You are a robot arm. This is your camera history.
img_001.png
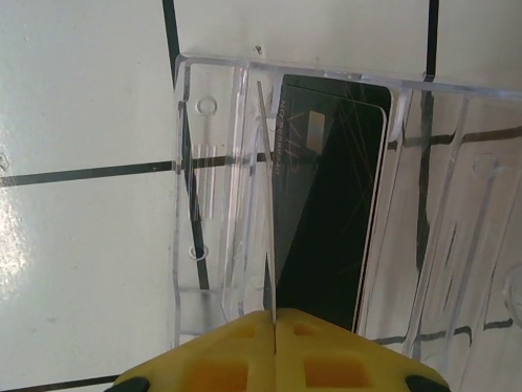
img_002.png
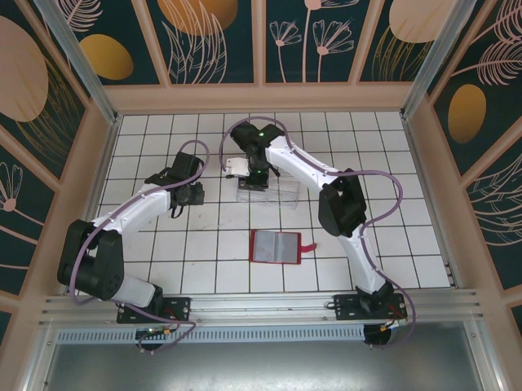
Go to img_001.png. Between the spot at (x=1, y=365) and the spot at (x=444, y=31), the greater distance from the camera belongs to the spot at (x=1, y=365).
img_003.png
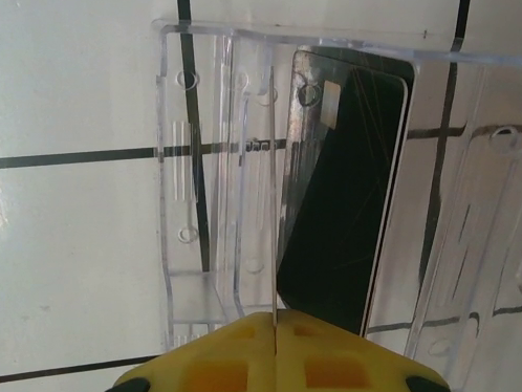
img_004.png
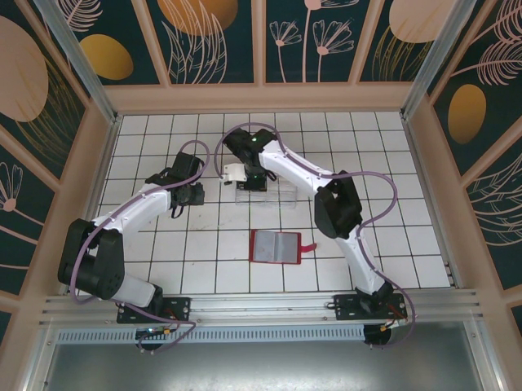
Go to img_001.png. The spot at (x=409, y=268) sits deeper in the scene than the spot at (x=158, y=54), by 4.3 cm.
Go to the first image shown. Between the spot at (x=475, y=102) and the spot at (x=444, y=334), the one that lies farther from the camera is the spot at (x=444, y=334).
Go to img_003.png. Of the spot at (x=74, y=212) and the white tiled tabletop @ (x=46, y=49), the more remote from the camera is the spot at (x=74, y=212).
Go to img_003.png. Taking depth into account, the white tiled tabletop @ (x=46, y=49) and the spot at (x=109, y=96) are 2.4 cm apart.
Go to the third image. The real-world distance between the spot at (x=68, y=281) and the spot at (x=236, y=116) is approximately 9.6 cm.
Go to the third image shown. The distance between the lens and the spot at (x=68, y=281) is 16.9 cm.
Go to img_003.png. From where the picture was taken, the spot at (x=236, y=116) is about 15.1 cm away.
